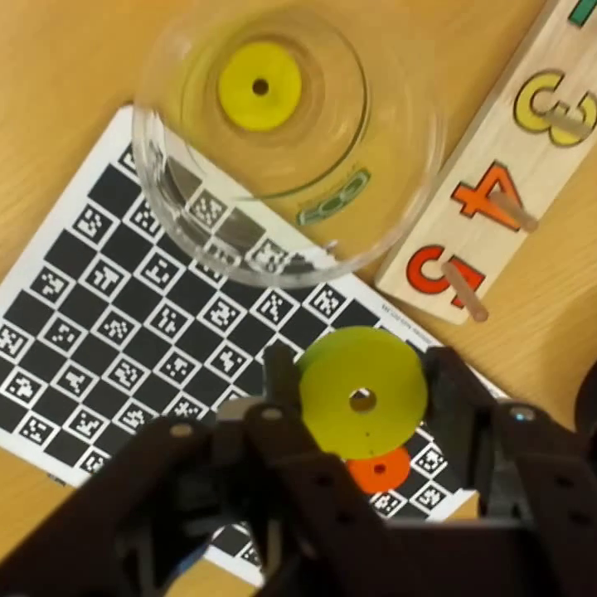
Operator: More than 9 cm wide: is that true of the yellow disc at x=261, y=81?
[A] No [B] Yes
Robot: A
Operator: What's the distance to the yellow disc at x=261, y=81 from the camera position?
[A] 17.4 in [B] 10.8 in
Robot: B
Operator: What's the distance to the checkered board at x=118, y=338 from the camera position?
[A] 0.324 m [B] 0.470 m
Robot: A
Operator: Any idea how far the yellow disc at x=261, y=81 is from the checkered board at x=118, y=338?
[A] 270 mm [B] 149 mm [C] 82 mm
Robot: B
